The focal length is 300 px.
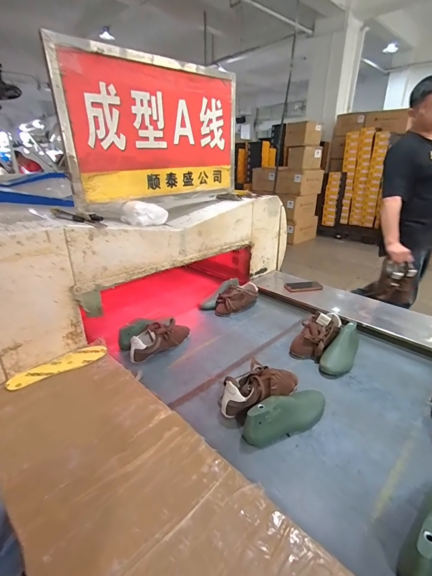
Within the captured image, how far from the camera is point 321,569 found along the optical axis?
1.431 feet

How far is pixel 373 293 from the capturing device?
1801mm

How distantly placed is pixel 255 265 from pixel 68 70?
1065 mm

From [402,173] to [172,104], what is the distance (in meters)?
1.438

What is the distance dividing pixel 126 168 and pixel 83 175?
6.58 inches

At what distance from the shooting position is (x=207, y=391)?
84.5 cm

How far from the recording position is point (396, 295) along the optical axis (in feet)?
5.654

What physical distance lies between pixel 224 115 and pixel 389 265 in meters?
1.214

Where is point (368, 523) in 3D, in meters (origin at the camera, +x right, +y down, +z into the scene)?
(0.277, 0.427, 0.536)

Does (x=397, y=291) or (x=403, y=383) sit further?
(x=397, y=291)

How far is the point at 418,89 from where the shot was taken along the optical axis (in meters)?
1.656

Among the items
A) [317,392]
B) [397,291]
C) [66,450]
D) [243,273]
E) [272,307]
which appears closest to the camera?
[66,450]

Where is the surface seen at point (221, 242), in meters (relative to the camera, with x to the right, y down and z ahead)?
(0.022, -0.203, 1.310)

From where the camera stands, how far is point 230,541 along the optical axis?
1.547 ft

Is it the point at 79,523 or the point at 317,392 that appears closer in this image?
the point at 79,523

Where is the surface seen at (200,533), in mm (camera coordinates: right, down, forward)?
(-25, 398, 479)

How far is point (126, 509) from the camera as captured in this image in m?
0.520

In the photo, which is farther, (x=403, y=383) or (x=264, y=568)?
(x=403, y=383)

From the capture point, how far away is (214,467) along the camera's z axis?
1.920 feet

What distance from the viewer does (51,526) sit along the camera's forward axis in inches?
19.64

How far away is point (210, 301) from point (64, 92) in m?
0.894

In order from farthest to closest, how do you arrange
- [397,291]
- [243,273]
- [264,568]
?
[397,291], [243,273], [264,568]

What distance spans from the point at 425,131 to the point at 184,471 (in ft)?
7.199
